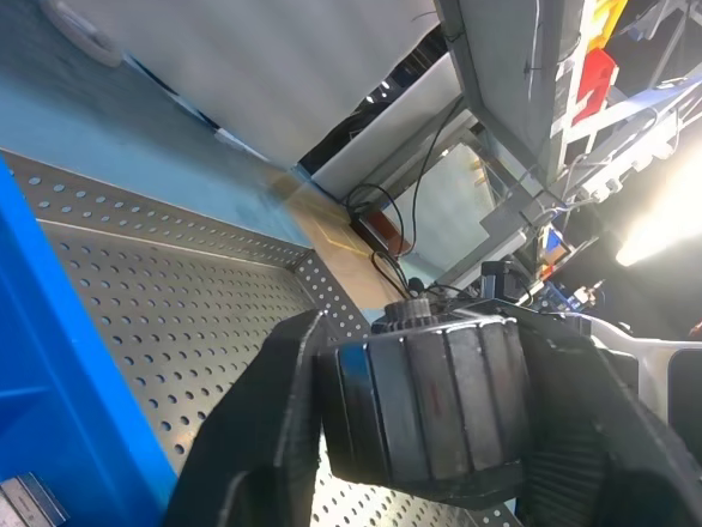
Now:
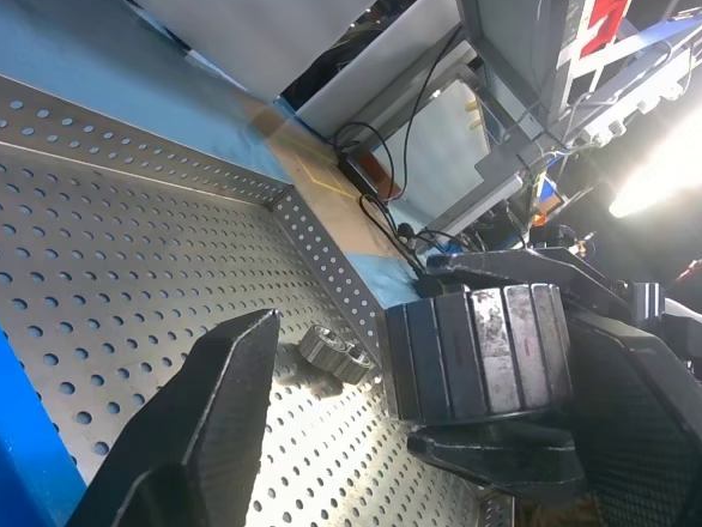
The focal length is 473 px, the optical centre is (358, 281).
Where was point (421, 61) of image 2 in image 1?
[426, 128]
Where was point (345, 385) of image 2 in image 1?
hidden
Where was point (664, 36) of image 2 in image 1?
[650, 103]
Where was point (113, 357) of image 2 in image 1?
[176, 406]
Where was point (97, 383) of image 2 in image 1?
[166, 429]
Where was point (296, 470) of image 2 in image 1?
[326, 507]
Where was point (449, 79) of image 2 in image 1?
[453, 143]
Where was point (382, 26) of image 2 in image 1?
[390, 99]
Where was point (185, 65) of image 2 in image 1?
[214, 142]
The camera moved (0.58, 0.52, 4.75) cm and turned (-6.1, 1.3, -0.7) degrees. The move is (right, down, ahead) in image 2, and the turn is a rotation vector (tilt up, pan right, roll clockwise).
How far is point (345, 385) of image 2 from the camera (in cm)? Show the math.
Match in image 1: hidden, so can't triangulate
Estimated depth ≈ 39.8 cm
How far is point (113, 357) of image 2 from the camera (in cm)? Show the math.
Match in image 1: (176, 406)
Lens distortion: small
Corrected for the turn = (176, 406) rotated by (6.1, -1.3, 0.7) degrees = (167, 352)
Parallax in x = 167 - 113 = 54 px
Pixels from centre = 167 - 358 = -191 px
Depth = (focal length · move right - pixels from centre · move ahead) / parallax = (473 · 0.58 - (-191) · 4.75) / 54 = (274.34 - (-907.25)) / 54 = 1181.59 / 54 = 21.9 cm
